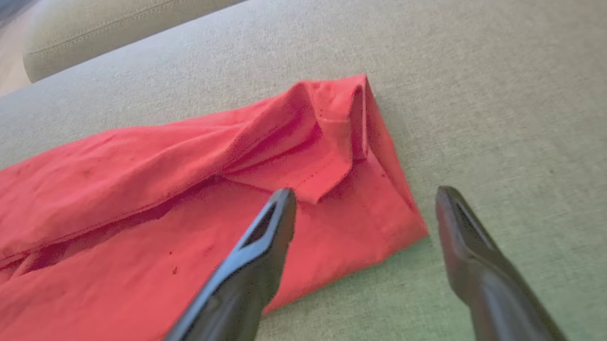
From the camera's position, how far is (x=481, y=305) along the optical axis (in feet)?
0.228

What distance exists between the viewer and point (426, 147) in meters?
0.173

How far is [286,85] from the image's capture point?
0.769 feet

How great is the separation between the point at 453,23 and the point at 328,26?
9.2 centimetres

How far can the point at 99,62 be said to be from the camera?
14.22 inches

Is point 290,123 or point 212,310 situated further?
point 290,123

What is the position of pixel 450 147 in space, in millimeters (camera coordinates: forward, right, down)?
(169, 74, -12)

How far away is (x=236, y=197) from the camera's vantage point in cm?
18.5

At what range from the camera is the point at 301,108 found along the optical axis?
7.17 inches

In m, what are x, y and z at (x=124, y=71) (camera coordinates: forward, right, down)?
(0.326, -0.152, -0.086)

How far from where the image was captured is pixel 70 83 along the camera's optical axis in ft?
1.144

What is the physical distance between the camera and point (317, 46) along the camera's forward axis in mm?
251

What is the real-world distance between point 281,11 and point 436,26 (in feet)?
0.467

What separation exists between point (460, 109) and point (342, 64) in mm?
87

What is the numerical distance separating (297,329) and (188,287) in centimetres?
5.3

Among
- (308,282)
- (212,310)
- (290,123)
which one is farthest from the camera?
(290,123)

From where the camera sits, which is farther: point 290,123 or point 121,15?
point 121,15

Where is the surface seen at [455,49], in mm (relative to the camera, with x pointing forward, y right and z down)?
(204, 93, -75)

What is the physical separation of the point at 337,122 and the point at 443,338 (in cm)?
10.0

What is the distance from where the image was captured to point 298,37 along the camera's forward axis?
26.6 centimetres

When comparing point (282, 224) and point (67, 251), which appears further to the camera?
point (67, 251)

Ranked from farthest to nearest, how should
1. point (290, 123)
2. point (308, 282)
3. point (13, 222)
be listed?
1. point (13, 222)
2. point (290, 123)
3. point (308, 282)

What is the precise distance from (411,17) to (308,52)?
0.253 feet
